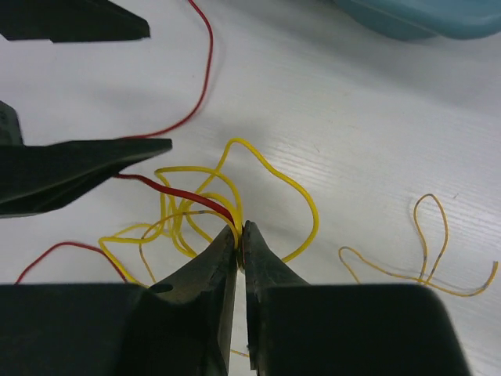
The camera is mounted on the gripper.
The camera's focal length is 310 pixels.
How far away along the pointing direction is the blue tray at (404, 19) from the gripper fingertips?
0.108 m

Quick one: lateral offset from the jaws to the blue tray?
right 0.094 m

